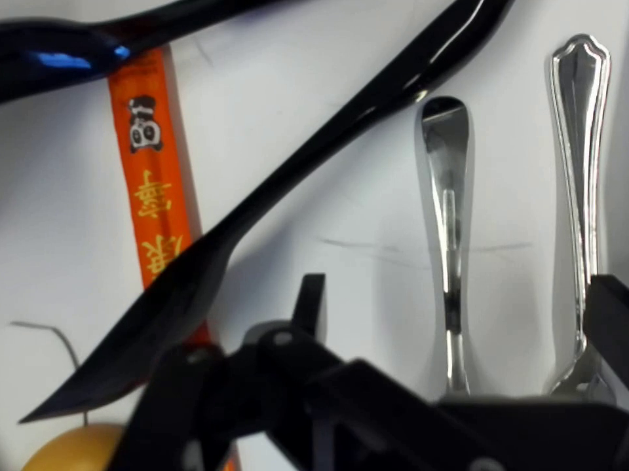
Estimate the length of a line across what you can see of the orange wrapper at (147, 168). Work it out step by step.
Actual size ≈ 2.3 cm
Opposite edges: (124, 172), (179, 164)
Apparent size = √((179 − 124)² + (172 − 164)²) = 56 px
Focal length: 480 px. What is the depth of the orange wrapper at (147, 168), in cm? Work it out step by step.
Distance from the camera = focal length × actual size / apparent size = 480 × 2.3 / 56 = 19.7 cm
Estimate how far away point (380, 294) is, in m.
0.196
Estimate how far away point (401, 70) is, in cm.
17.8
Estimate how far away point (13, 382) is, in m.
0.206
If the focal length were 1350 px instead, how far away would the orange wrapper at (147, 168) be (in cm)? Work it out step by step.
Distance from the camera = focal length × actual size / apparent size = 1350 × 2.3 / 56 = 55.4 cm
